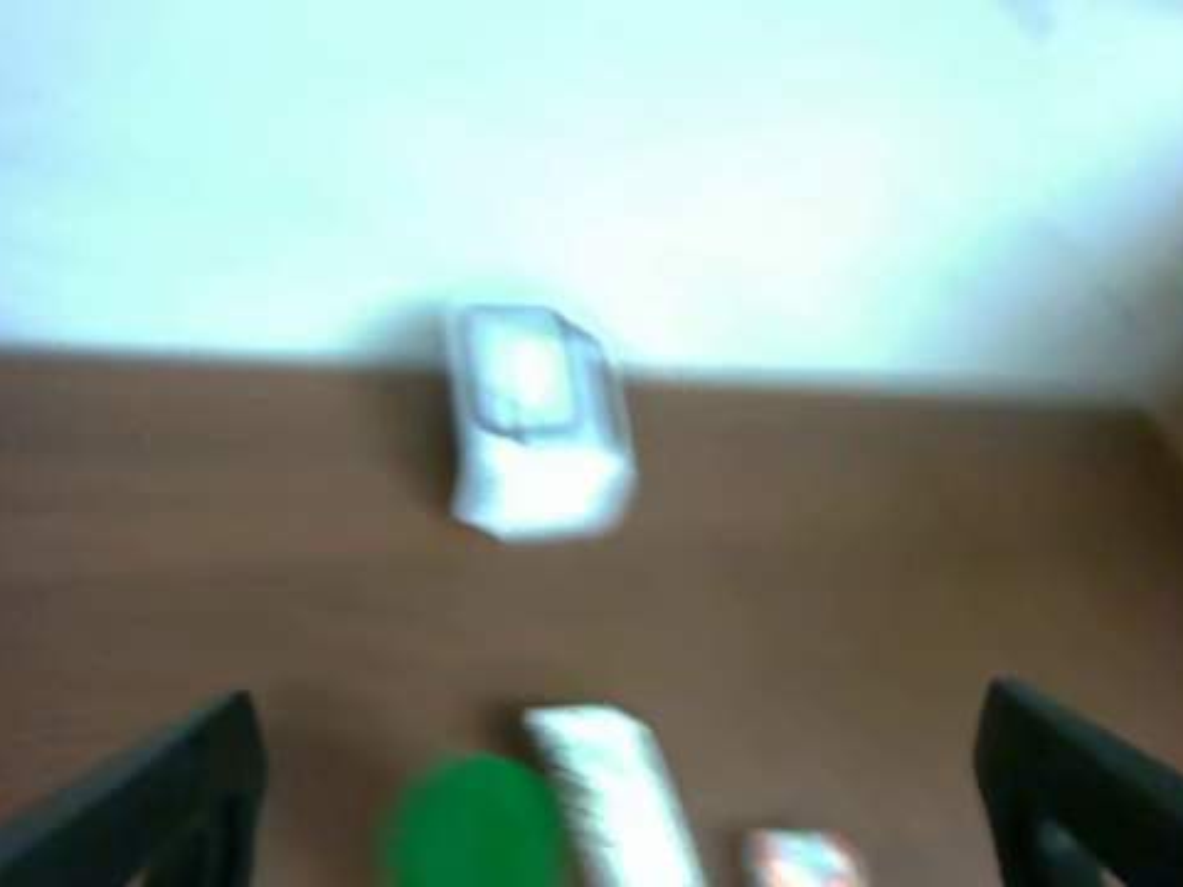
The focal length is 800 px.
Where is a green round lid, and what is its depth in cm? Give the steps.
Position in the image: (479, 829)
Endpoints: (395, 820), (558, 820)
Size in the image = 558 − 395 = 163 px
Real size ≈ 6.6 cm
Distance = focal length × real size / size in the image = 800 × 6.6 / 163 = 32.4 cm
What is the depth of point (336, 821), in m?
0.376
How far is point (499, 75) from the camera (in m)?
0.405
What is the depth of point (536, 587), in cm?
49.2
